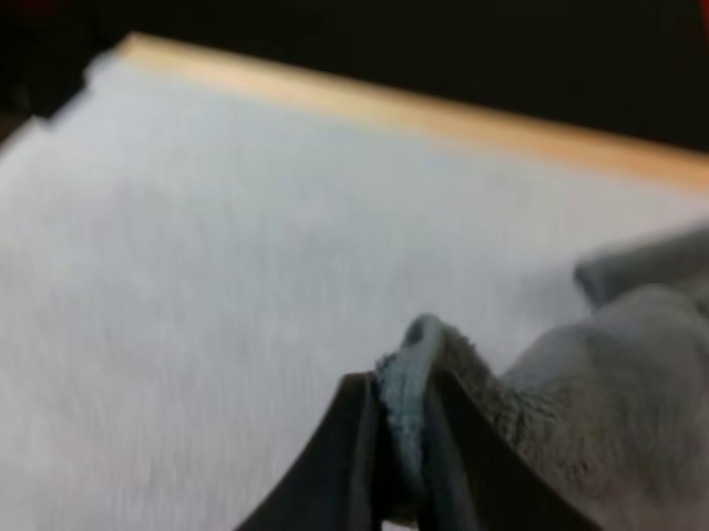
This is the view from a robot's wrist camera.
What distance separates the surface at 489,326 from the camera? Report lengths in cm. I'd estimate 46.7cm.
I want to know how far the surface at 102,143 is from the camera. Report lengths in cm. It's 64.1cm away.
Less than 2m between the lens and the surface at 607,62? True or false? True
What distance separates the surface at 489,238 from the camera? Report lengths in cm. The depth is 51.0cm.
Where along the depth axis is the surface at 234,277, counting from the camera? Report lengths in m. 0.525m from the camera.
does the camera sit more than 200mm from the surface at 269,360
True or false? True
